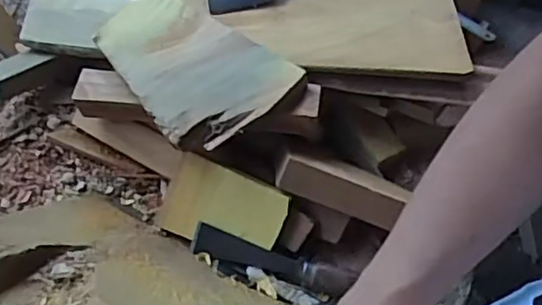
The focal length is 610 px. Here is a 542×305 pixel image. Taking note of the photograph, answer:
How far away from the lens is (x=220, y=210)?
686 millimetres

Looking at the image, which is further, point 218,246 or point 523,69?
point 218,246

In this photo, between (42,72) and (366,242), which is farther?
(42,72)

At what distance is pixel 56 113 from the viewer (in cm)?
80.2

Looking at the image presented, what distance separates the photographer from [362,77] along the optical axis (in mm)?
695

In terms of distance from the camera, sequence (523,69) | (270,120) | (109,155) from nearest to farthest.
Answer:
(523,69)
(270,120)
(109,155)

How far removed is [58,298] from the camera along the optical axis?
0.534m

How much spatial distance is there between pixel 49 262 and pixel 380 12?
18.19 inches

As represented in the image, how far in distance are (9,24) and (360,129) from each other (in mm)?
978

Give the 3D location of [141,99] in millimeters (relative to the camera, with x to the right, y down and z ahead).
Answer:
(-145, -59, 666)

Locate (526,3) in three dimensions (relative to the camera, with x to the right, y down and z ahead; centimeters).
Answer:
(39.0, -22.9, 95.3)

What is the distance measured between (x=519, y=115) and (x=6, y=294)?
44.4cm

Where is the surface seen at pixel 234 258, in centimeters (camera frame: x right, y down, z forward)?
(-4.1, 11.9, 68.6)

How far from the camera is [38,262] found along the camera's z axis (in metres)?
0.558

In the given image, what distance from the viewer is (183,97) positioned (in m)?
0.658

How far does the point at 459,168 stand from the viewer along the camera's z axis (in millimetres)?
382

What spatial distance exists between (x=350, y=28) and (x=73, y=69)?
367 mm

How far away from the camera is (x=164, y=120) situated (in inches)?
25.47

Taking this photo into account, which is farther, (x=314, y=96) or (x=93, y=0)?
(x=93, y=0)

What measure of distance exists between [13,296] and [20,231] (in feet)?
0.199

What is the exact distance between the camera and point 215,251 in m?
0.685

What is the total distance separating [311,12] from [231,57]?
0.418 ft

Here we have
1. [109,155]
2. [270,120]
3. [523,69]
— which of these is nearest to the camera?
[523,69]
